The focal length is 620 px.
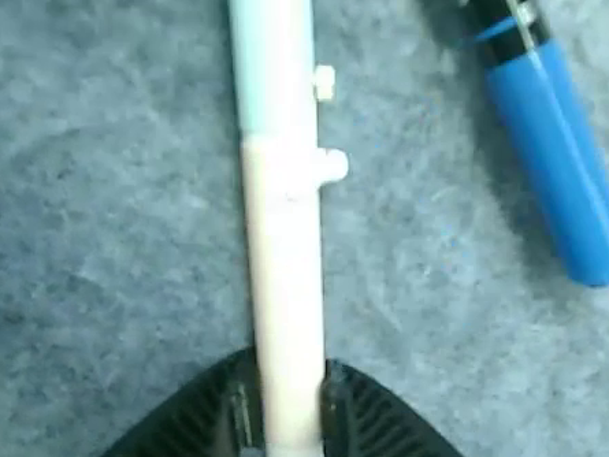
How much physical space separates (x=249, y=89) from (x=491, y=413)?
0.252ft

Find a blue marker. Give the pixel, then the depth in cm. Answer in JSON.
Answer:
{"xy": [556, 162], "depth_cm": 9.5}

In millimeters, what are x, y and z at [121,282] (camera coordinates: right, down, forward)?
(-33, 10, 112)

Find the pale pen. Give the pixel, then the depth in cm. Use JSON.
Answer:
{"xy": [279, 244], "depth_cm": 10.4}

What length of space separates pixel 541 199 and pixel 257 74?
50 mm

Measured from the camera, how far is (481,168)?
0.350 ft

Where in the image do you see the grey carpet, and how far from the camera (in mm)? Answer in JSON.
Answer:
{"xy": [37, 203], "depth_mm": 109}

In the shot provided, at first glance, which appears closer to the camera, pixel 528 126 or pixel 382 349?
pixel 528 126

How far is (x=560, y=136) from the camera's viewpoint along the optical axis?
0.094 meters

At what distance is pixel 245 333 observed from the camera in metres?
0.114

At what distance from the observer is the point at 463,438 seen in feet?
0.395

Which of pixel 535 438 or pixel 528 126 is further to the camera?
pixel 535 438

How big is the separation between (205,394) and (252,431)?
1.2 cm

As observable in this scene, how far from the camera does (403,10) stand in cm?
10.1

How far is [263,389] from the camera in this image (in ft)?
0.361

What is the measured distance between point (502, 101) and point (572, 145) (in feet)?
0.041

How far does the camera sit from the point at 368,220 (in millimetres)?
109

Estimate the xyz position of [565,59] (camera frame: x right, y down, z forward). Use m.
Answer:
(0.043, -0.028, 0.102)

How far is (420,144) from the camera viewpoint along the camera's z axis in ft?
0.347
